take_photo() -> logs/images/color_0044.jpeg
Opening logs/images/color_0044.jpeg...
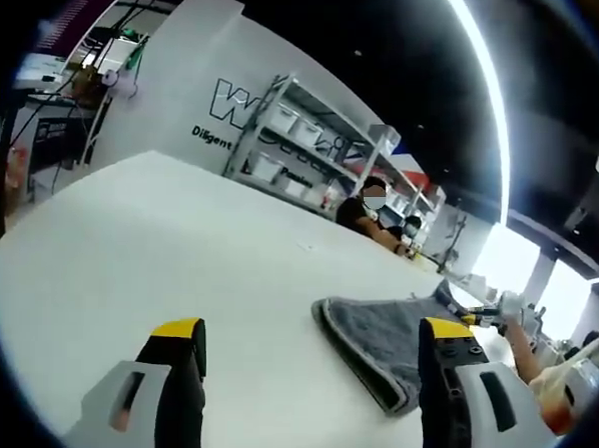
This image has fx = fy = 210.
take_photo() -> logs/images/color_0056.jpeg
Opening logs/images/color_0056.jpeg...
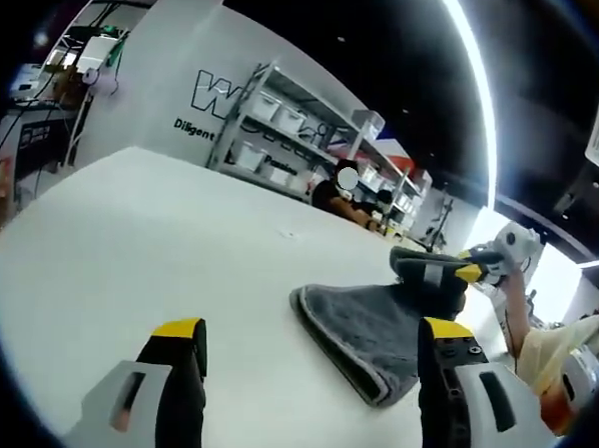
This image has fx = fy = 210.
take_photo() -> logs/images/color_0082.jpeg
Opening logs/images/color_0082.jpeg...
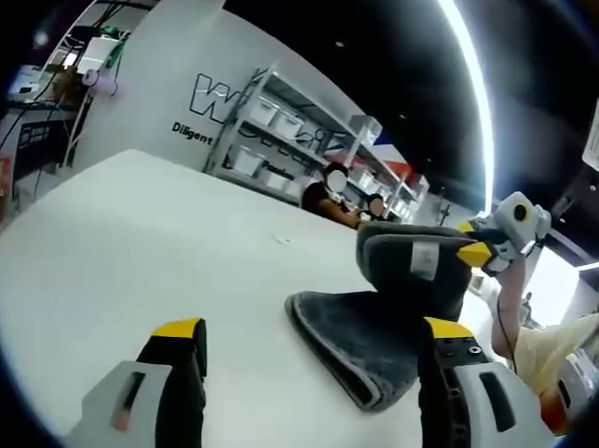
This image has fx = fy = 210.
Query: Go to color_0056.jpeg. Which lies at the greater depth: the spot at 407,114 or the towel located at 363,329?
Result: the spot at 407,114
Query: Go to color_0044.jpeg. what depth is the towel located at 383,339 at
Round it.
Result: 0.2 m
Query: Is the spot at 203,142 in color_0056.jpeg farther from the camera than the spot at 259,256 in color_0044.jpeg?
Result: yes
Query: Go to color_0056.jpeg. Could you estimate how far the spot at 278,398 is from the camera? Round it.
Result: 0.1 m
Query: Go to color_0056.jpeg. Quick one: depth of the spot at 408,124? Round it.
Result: 3.2 m
